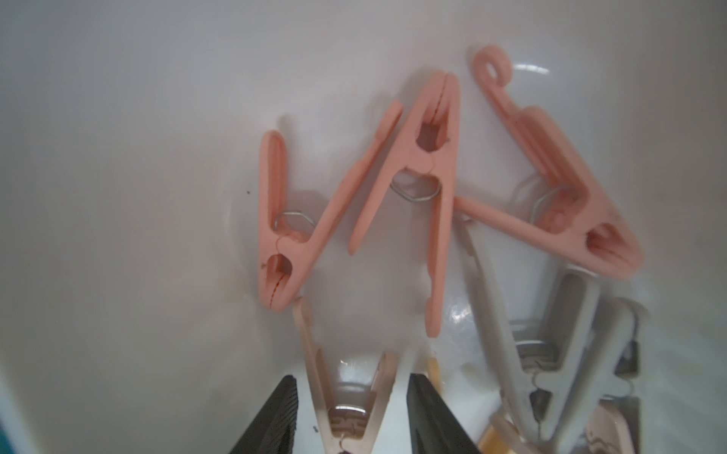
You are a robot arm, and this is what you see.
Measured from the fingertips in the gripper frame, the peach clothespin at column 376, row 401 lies 0.009m to the right, 0.012m down and 0.002m forward.
